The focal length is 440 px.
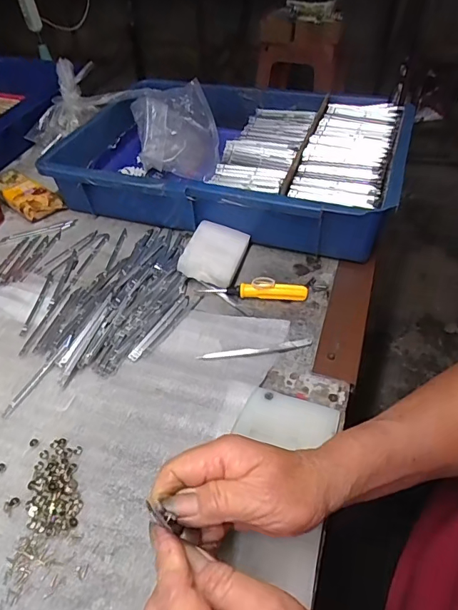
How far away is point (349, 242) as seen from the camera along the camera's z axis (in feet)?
1.516

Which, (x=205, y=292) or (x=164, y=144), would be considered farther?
(x=164, y=144)

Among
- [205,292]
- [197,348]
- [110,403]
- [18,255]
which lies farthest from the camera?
[18,255]

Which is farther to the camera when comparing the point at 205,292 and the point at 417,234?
the point at 417,234

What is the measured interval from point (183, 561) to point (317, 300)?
11.54 inches

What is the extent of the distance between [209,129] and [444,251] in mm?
989

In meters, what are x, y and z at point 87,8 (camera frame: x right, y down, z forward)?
(-0.555, -1.161, 1.654)

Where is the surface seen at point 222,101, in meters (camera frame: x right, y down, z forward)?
(-0.009, -0.305, 0.643)

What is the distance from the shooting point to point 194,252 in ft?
1.541

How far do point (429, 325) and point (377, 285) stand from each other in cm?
20.7

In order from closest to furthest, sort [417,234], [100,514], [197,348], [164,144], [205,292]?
[100,514] → [197,348] → [205,292] → [164,144] → [417,234]

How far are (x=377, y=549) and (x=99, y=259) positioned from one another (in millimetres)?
407

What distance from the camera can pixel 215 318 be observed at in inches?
17.44

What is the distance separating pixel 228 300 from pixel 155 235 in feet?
0.462

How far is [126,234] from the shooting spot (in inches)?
21.44

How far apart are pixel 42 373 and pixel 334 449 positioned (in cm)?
26.7

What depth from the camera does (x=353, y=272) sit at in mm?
481

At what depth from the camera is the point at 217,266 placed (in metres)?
0.466

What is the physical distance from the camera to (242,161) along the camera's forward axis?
540mm

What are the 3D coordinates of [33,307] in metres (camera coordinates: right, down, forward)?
(-0.209, 0.002, 0.463)

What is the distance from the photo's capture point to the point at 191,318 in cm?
44.4

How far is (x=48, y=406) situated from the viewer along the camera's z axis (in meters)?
0.380

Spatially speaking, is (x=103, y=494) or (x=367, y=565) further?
(x=367, y=565)
